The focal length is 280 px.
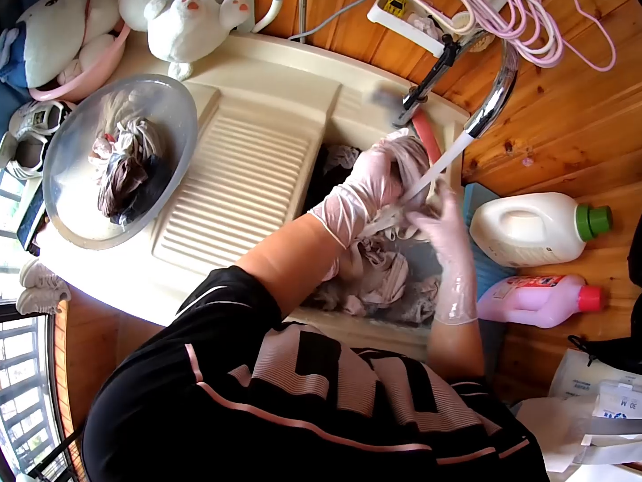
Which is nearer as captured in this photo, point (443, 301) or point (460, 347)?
point (460, 347)

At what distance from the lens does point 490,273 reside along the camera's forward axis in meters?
0.482

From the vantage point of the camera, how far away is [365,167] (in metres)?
0.364

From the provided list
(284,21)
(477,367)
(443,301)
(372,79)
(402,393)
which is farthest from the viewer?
(372,79)

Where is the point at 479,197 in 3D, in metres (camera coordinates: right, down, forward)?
(0.332, -0.094, 0.505)

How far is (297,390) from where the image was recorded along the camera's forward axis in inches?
6.60

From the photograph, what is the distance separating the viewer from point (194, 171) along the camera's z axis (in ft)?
1.552

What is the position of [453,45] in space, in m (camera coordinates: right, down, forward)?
(0.185, -0.288, 0.290)

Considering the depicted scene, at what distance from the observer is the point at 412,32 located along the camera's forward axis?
30.8 cm

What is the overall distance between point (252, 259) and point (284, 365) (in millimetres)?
149

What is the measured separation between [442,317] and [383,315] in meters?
0.243

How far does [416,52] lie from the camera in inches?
17.07

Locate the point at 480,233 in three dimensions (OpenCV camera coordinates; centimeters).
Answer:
(29.2, -1.4, 44.6)

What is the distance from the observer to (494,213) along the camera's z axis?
0.395 metres

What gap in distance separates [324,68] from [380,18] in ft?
0.786

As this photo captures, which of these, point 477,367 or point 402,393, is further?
point 477,367

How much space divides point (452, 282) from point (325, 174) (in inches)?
14.14

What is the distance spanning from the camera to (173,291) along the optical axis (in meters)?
0.401

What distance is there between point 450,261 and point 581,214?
0.237 meters

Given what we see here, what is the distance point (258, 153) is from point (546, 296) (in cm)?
57.1

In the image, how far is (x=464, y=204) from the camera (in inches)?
19.80

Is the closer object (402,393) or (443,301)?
(402,393)

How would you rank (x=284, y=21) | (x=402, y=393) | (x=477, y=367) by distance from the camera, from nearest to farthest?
1. (x=402, y=393)
2. (x=477, y=367)
3. (x=284, y=21)
